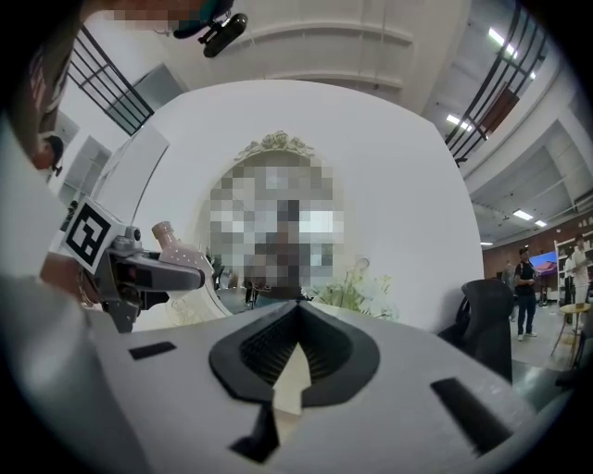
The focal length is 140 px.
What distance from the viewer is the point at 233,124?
1.903 ft

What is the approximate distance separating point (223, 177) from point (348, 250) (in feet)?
1.625

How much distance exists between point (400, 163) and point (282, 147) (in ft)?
1.452

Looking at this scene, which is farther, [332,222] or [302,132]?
[302,132]

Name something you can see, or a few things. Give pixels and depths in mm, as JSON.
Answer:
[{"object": "flask", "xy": [181, 255], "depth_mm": 149}]

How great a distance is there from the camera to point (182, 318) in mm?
346

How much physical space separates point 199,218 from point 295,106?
0.686m

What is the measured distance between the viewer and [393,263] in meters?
0.336

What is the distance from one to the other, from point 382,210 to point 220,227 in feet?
1.743

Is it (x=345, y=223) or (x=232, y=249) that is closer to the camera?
(x=345, y=223)

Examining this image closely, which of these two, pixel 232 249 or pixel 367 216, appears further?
pixel 232 249

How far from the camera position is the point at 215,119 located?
0.645 meters

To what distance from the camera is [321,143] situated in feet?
1.470

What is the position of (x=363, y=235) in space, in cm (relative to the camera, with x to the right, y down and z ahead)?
(17.8, 0.3, 35.7)

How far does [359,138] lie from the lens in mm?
457

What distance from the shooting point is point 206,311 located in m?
0.345

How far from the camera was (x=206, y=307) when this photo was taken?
1.144 ft

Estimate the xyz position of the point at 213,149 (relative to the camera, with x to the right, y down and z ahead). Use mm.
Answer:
(-397, -403, 543)
